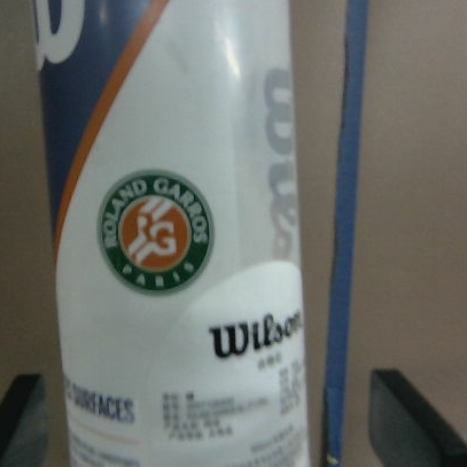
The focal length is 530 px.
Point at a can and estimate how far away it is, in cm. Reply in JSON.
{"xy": [163, 10], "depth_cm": 11.4}
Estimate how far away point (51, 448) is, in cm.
19.7
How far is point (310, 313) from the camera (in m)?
0.22
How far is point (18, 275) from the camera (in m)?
0.19
